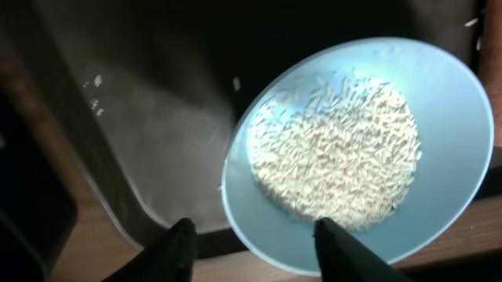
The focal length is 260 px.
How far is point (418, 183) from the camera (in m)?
0.144
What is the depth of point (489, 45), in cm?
12.7
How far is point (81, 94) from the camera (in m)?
0.134
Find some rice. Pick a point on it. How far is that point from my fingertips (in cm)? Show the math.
Where the fingertips would meet: pixel (250, 231), depth ≈ 9.5 cm
Rice: pixel (333, 159), depth ≈ 15.2 cm
Ahead = object depth - fingertip depth = 15.2 - 9.5 = 5.7 cm
Right of the fingertips ≈ 4.9 cm
Down from the fingertips ≈ -2.3 cm
Straight-line distance = √(ahead² + right² + down²) = √(5.7² + 4.9² + (-2.3)²) = 7.9 cm
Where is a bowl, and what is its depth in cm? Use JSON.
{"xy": [436, 82], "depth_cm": 11.0}
